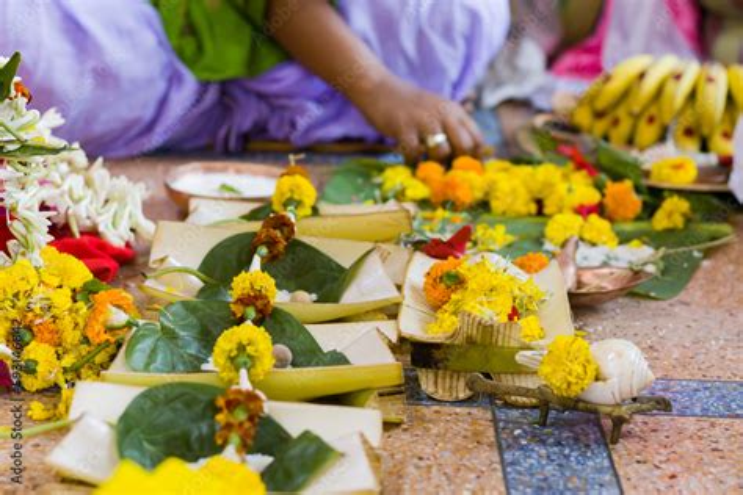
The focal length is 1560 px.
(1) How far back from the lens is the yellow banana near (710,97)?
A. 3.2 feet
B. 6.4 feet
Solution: B
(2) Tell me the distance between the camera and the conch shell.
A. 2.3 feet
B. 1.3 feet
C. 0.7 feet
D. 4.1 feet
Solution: D
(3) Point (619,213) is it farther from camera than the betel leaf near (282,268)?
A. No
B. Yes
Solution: B
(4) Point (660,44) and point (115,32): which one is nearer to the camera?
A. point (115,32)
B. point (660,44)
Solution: A
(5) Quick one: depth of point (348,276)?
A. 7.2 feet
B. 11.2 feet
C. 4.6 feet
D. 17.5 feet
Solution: C
